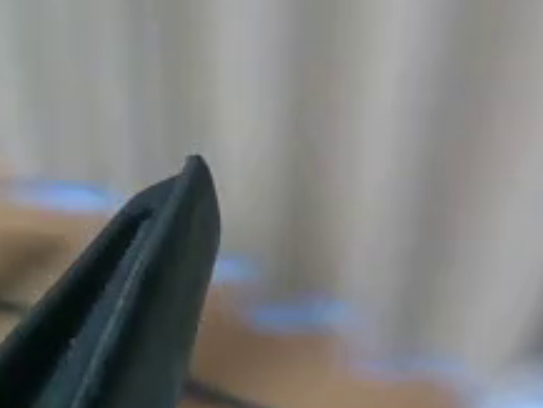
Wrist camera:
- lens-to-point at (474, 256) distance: 0.972 m
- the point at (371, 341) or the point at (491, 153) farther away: the point at (371, 341)
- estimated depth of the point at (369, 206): 1.034 m
